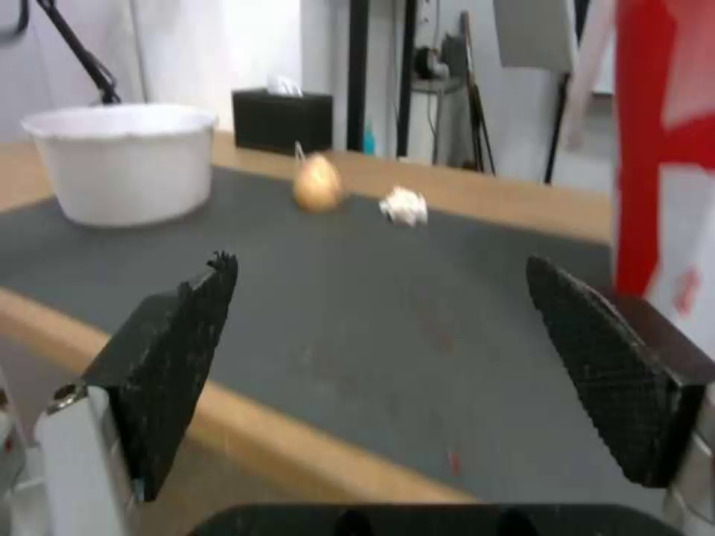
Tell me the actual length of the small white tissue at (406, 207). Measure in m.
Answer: approximately 0.069 metres
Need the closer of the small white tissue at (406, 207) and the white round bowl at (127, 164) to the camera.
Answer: the white round bowl
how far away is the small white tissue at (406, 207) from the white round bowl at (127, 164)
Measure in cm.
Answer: approximately 36.1 centimetres
